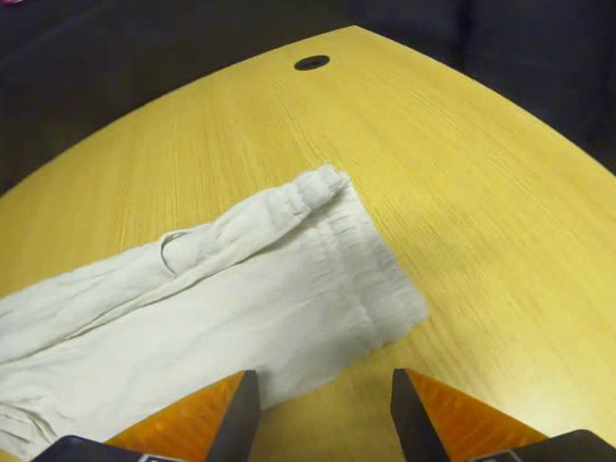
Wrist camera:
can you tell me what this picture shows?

a piece of white cloth, partly folded over, lies on a light wooden table, with two black and orange gripper fingers at the bottom of the view.

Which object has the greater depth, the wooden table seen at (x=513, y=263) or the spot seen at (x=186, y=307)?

the spot seen at (x=186, y=307)

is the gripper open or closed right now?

the gripper is open, with a gap between its two fingers.

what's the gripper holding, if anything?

nothing that can be seen

